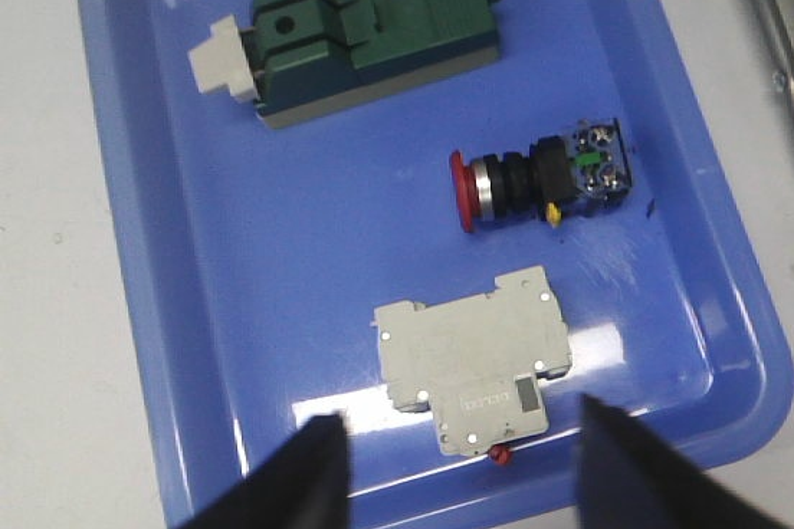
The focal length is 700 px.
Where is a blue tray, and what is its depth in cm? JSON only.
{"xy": [266, 239], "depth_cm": 34.1}
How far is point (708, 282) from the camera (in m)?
0.30
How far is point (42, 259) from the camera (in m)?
0.35
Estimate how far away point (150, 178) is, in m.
0.33
